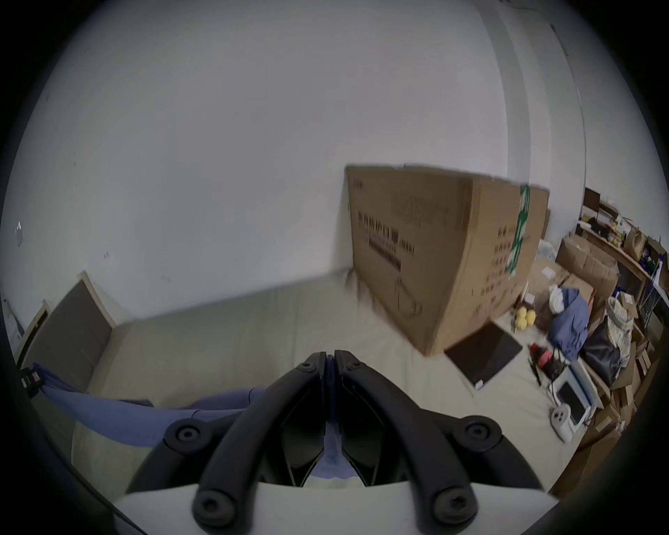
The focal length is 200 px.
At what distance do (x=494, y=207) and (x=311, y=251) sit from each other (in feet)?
2.416

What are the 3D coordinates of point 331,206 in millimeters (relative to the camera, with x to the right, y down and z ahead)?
(-14, -263, 826)

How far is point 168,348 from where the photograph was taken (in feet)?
1.851

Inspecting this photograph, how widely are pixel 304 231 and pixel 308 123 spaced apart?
0.454 m

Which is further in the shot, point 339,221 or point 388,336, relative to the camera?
point 339,221

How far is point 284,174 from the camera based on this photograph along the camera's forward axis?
2.316 ft

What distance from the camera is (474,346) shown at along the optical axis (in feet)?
1.648

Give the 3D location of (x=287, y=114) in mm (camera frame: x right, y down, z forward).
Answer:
(-180, -581, 591)

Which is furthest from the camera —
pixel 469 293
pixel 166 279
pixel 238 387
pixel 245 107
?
pixel 166 279

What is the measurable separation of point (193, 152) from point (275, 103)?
360 mm

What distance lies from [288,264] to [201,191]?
494 mm

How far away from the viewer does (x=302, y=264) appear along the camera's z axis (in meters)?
0.917

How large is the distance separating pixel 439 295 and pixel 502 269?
22.0 centimetres

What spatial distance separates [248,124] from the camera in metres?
0.566

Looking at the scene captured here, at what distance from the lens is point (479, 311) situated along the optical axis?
474 mm

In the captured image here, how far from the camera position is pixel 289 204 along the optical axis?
2.528ft

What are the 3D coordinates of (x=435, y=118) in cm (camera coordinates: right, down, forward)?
(50.6, -75.5, 72.9)

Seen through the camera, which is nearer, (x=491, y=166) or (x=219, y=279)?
(x=219, y=279)

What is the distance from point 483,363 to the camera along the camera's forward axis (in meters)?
0.440

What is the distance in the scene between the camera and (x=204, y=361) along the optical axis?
1.743 feet

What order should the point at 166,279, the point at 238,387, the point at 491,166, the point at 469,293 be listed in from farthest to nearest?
the point at 491,166 > the point at 166,279 > the point at 238,387 > the point at 469,293

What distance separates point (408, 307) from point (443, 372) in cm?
22.4

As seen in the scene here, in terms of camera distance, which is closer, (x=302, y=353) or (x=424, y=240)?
(x=424, y=240)
